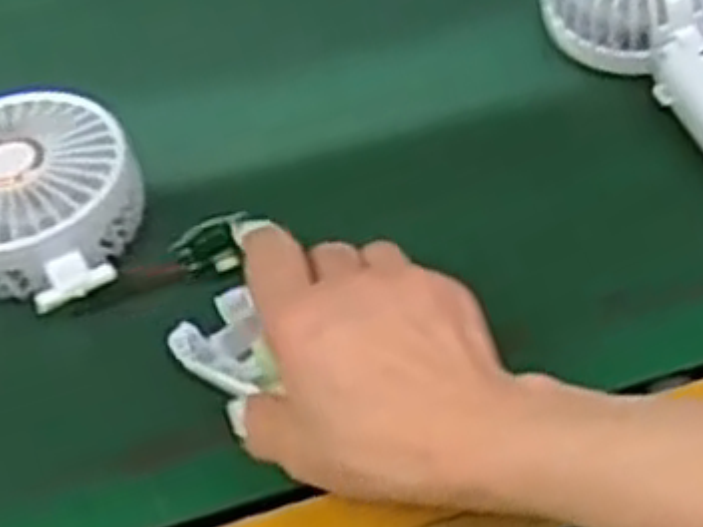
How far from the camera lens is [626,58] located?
561 millimetres

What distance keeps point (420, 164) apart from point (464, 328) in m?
0.211

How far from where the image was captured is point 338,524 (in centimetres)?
44.0

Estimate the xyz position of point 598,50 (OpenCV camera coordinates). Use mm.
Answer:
(114, -100, 568)

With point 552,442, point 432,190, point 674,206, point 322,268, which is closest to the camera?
point 552,442

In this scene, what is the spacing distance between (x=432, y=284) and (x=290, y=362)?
5.5 centimetres

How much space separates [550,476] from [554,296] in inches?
7.95

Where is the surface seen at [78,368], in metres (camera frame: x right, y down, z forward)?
(-0.104, 0.041, 0.512)

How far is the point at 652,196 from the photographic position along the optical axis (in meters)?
0.538

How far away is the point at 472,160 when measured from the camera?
1.955ft

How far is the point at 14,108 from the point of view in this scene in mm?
561

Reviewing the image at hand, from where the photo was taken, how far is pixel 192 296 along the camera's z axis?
513 millimetres

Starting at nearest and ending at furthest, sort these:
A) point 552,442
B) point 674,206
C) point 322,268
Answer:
point 552,442 < point 322,268 < point 674,206

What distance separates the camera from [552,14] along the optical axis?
584 mm

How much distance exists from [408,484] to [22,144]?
25.3 centimetres

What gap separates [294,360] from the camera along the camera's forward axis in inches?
15.78

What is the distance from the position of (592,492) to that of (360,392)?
81 mm

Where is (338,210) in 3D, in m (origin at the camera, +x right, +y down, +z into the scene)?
(-0.005, -0.025, 0.609)

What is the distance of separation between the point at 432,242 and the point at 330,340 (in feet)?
0.625

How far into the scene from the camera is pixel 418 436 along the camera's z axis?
14.72 inches

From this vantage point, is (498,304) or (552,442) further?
(498,304)

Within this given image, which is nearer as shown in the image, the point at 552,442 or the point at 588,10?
the point at 552,442

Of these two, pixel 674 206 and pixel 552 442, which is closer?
pixel 552 442
